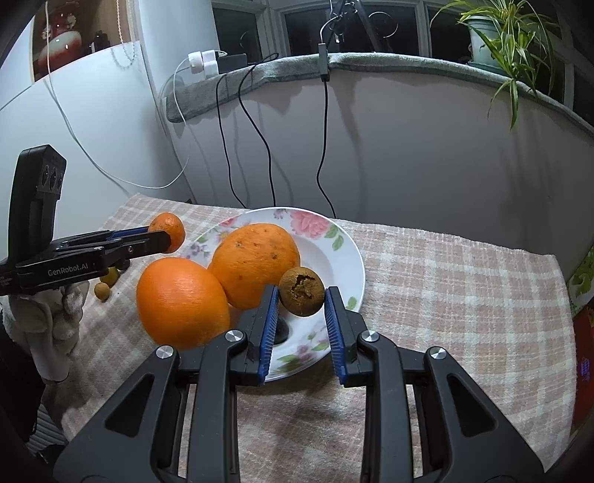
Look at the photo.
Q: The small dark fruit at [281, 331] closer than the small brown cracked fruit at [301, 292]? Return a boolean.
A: false
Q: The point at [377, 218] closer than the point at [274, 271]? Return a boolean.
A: false
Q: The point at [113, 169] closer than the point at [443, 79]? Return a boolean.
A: false
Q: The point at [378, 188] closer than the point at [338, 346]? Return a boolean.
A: false
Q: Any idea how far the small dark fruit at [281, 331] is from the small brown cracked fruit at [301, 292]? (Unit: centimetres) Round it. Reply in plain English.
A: Close to 7 centimetres.
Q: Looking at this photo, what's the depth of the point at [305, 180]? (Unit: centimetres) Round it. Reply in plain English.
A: I'd estimate 46 centimetres.
